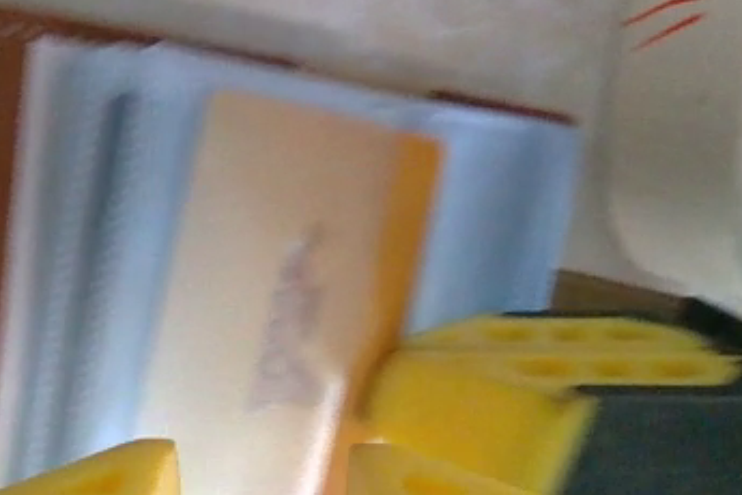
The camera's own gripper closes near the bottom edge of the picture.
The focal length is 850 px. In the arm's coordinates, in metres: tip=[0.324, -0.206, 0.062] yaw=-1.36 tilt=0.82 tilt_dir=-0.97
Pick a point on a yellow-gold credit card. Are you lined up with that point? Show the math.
Yellow-gold credit card: at (293, 276)
Going straight down, the gripper lands at: (78, 383)
Offset right in the image ~ 0.040 m
Offset up in the image ~ 0.009 m
Image right, in the arm's axes = (cos(yaw), sin(yaw)) = (cos(-1.36), sin(-1.36)) = (0.209, -0.978)
Image up, in the arm's axes = (-sin(yaw), cos(yaw)) = (0.978, 0.209)
Move = offset right * image right + offset up * image up = 0.040 * (0.209, -0.978) + 0.009 * (0.978, 0.209) = (0.017, -0.037) m
Target = tip + move = (0.324, -0.206) + (0.017, -0.037) = (0.341, -0.243) m
Distance to move = sqrt(0.017**2 + (-0.037)**2) = 0.041 m
Lined up (within 0.02 m)? 0.041 >= 0.02, so no
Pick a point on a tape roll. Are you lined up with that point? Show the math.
Tape roll: at (704, 128)
Going straight down, the gripper lands at: (78, 383)
Offset right in the image ~ 0.178 m
Offset up in the image ~ 0.025 m
Image right, in the arm's axes = (cos(yaw), sin(yaw)) = (cos(-1.36), sin(-1.36)) = (0.209, -0.978)
Image up, in the arm's axes = (-sin(yaw), cos(yaw)) = (0.978, 0.209)
Move = offset right * image right + offset up * image up = 0.178 * (0.209, -0.978) + 0.025 * (0.978, 0.209) = (0.062, -0.169) m
Target = tip + move = (0.324, -0.206) + (0.062, -0.169) = (0.386, -0.375) m
Distance to move = sqrt(0.062**2 + (-0.169)**2) = 0.180 m
Lined up (within 0.02 m)? 0.180 >= 0.02, so no
